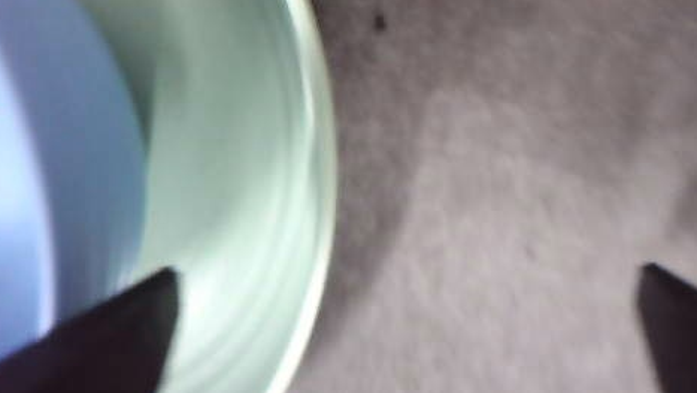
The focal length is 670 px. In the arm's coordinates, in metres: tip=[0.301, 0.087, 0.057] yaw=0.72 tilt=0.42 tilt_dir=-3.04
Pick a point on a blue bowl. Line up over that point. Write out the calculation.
Blue bowl: at (32, 148)
Where the gripper would land: (455, 242)
Offset right in the image ≈ -0.047 m
Offset up in the image ≈ 0.028 m
Image right, in the arm's axes = (cos(yaw), sin(yaw)) = (cos(0.72), sin(0.72)) = (0.752, 0.659)
Image up, in the arm's axes = (-sin(yaw), cos(yaw)) = (-0.659, 0.752)
Move = offset right × image right + offset up × image up = -0.047 × (0.752, 0.659) + 0.028 × (-0.659, 0.752) = (-0.054, -0.010) m
Goal = tip + move = (0.301, 0.087) + (-0.054, -0.010) = (0.247, 0.077) m
Length of the move = √((-0.054)² + (-0.010)²) = 0.055 m
Lined up before the move (within 0.02 m)? 0.055 ≥ 0.02, so no
